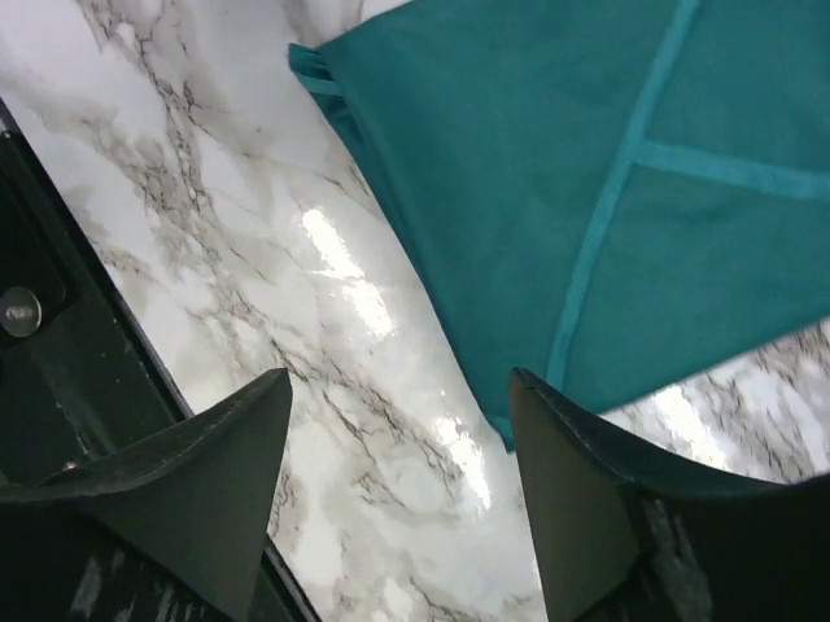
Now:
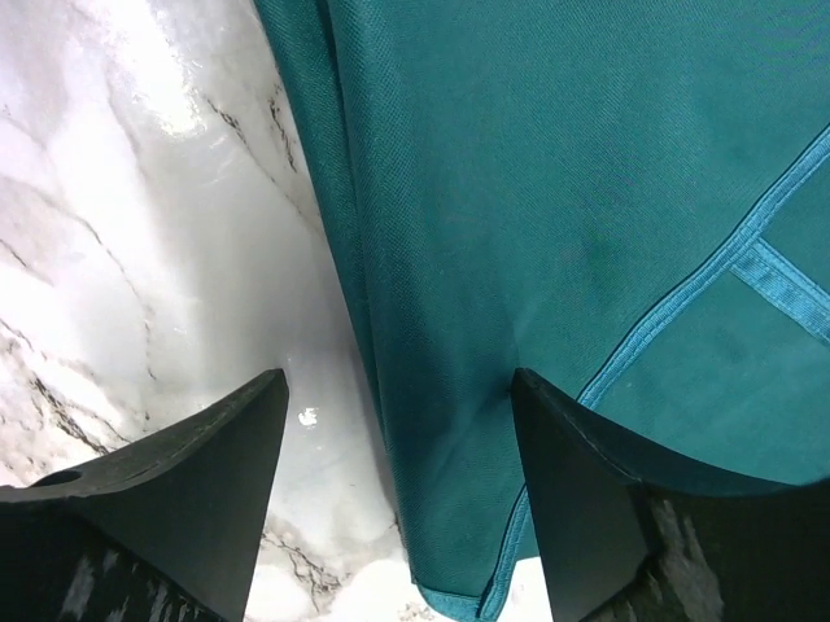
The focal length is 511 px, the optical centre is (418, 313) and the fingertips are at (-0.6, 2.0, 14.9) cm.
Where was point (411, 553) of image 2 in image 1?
[469, 384]
